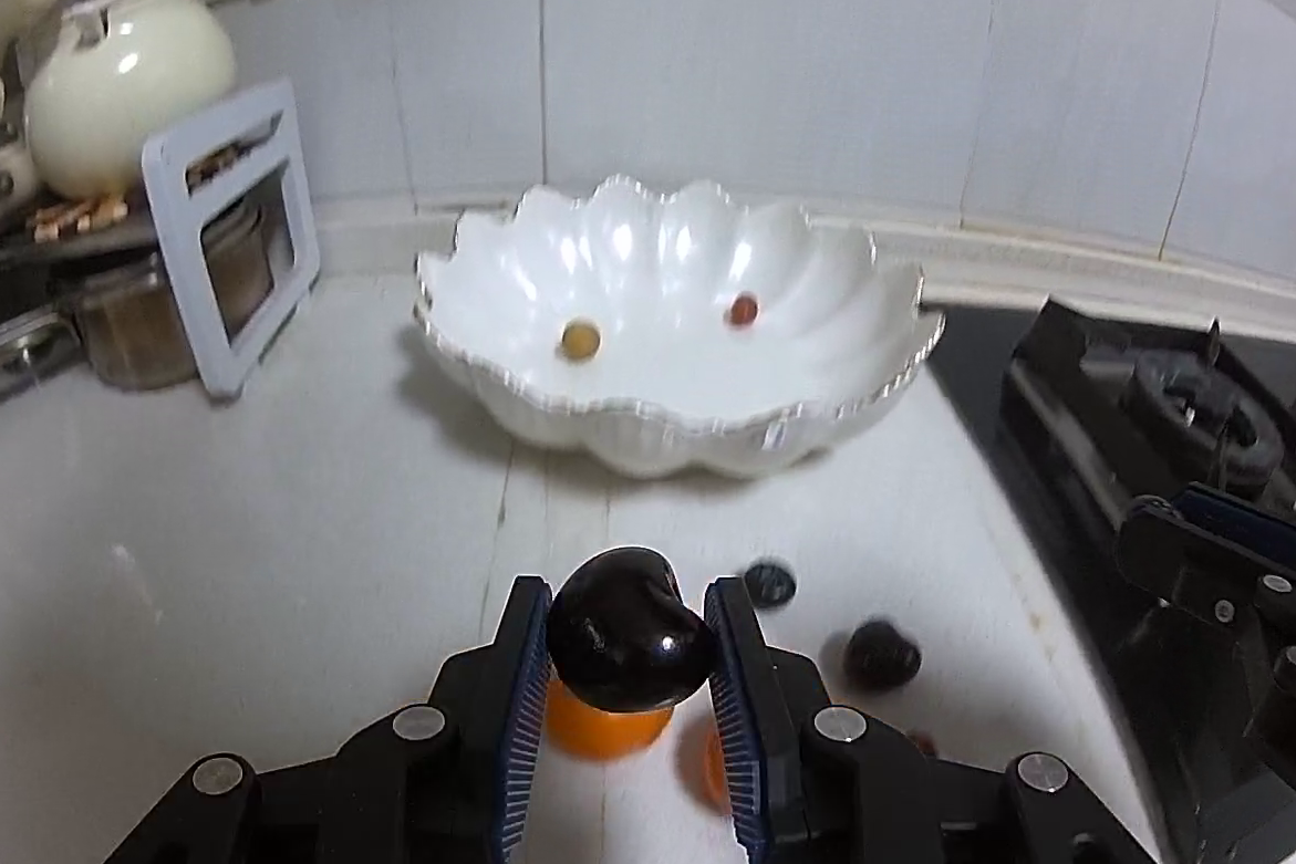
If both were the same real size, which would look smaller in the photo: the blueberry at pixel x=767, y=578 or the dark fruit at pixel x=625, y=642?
the blueberry
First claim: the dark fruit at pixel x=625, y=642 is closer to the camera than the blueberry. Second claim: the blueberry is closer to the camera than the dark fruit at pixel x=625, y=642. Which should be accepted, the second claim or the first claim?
the first claim
